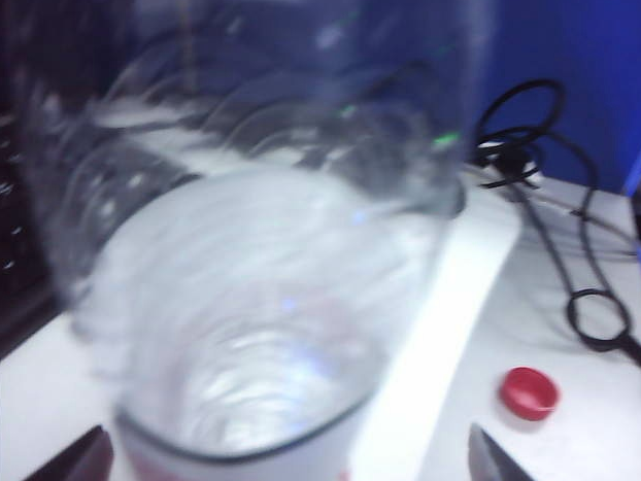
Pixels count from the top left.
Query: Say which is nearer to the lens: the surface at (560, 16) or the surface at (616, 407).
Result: the surface at (616, 407)
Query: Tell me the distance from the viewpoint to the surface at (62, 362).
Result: 205 millimetres
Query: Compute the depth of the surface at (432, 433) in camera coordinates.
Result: 206 millimetres
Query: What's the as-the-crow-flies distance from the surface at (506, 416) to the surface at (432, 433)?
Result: 36 millimetres
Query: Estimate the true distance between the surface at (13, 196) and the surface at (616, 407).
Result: 325 millimetres
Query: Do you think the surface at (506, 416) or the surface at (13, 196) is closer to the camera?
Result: the surface at (506, 416)
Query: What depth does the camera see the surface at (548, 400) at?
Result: 214 millimetres
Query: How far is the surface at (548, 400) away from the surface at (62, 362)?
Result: 217 millimetres
